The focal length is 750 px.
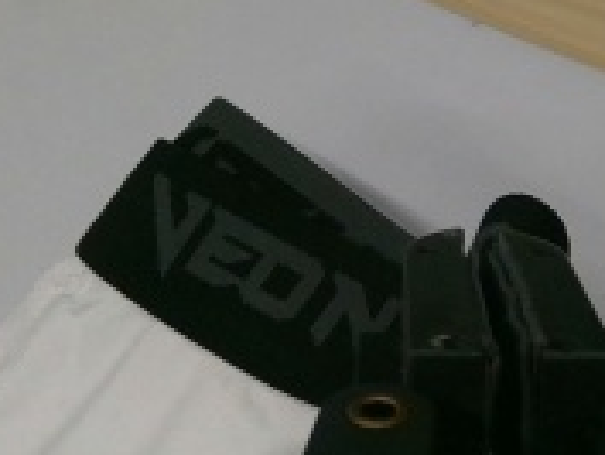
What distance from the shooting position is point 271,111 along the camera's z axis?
259 mm

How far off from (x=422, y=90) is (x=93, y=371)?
133 millimetres

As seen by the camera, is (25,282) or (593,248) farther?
(25,282)

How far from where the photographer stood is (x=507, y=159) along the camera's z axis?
220 millimetres

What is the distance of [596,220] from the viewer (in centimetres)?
19.7

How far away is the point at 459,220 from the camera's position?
21.0 centimetres

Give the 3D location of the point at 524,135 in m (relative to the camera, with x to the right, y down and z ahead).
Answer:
(0.069, -0.029, 0.223)

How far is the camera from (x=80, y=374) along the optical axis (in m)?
0.21

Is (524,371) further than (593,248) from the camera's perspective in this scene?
No

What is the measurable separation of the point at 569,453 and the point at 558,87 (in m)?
0.18

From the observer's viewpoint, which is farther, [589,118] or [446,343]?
[589,118]

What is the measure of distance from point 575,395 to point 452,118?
174 millimetres

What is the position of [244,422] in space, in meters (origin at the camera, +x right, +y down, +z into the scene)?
(-0.014, 0.048, 0.185)

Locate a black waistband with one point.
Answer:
(261,265)

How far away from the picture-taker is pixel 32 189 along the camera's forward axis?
0.857 feet

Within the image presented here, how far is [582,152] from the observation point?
0.701 ft

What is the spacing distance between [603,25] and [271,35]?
0.13 metres

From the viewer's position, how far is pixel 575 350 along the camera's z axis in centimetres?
7.2
